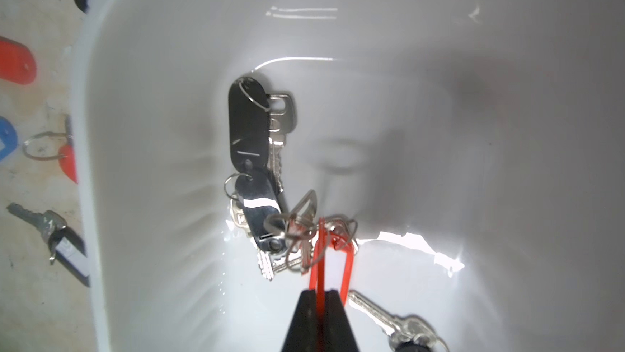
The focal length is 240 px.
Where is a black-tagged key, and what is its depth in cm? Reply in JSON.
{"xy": [248, 104], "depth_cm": 11.8}
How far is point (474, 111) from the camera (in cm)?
10.5
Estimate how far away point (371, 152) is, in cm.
11.8
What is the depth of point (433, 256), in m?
0.125
